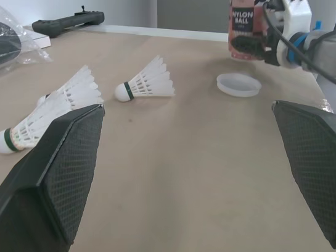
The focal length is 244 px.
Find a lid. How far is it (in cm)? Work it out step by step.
Position in the image: (239, 85)
Edge pixels: (217, 83), (261, 87)
Apparent size = √((261 - 217)² + (87 - 83)²) = 44 px
True size ≈ 6.6 cm
Distance = focal length · true size / apparent size = 244 · 6.6 / 44 = 36.6 cm
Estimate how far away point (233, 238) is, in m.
0.161
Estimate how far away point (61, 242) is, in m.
0.063
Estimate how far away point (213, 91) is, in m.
0.358
